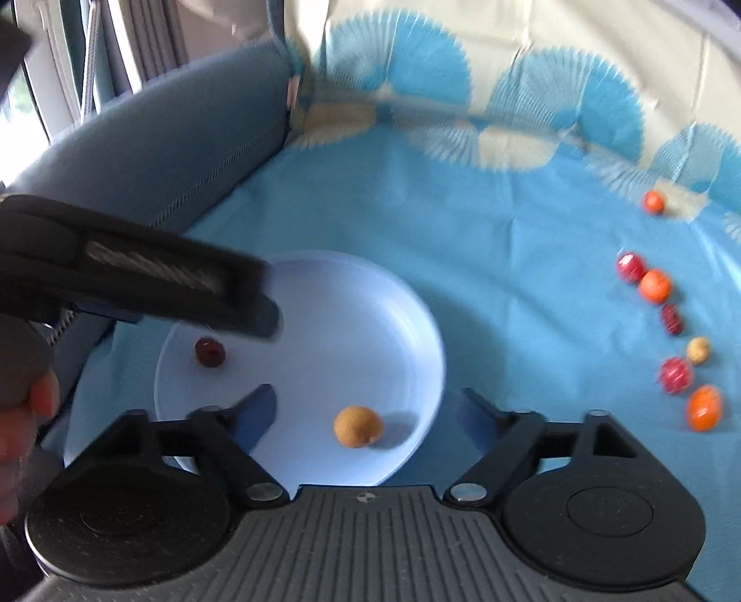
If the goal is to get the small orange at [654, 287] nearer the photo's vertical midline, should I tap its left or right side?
Right.
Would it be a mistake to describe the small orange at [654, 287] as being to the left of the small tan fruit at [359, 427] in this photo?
Yes.
